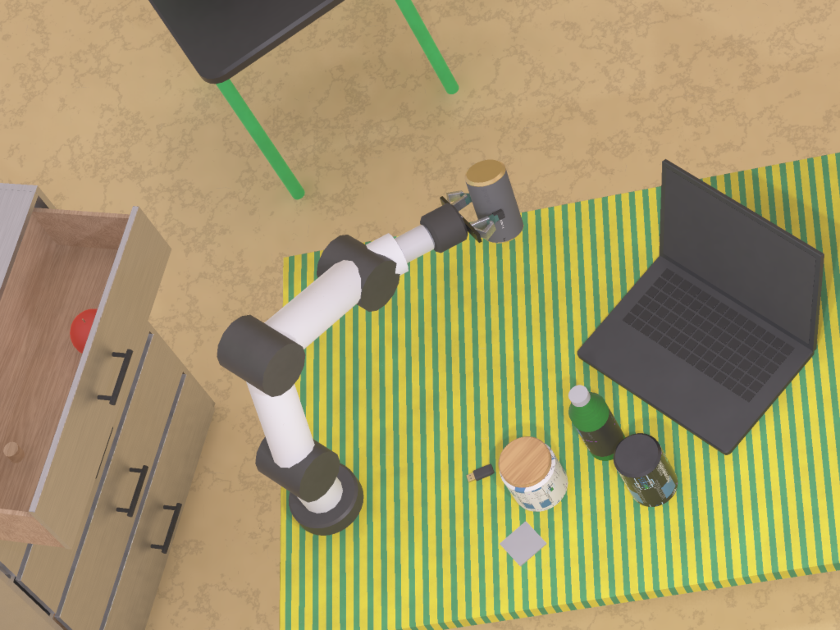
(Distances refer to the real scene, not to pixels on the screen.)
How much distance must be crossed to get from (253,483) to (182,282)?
0.514 metres

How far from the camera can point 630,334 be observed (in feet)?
14.730

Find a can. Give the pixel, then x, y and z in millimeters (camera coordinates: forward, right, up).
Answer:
(495,198), at (4454, 116, 181)

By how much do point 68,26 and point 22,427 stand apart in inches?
61.74

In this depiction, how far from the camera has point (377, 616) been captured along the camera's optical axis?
440.2 cm

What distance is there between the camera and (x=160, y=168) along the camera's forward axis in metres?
5.995

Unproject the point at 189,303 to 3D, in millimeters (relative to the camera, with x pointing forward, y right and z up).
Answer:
(5800, -465, 24)

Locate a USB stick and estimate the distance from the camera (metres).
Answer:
(481,473), 4.456 metres

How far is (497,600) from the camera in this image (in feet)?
14.268

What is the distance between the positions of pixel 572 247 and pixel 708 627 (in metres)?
0.855

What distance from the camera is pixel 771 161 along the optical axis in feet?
18.121

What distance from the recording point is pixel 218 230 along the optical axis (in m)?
5.868

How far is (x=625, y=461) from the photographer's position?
426.9 cm

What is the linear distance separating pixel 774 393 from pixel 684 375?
0.149 metres

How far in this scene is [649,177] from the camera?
220.26 inches

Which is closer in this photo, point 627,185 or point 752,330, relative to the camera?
point 752,330

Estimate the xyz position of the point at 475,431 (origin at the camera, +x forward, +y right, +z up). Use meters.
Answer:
(4.508, 0.087, -0.182)

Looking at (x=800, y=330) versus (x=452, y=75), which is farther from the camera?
(x=452, y=75)

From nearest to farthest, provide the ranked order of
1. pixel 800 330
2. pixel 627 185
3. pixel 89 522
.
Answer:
pixel 800 330 → pixel 89 522 → pixel 627 185
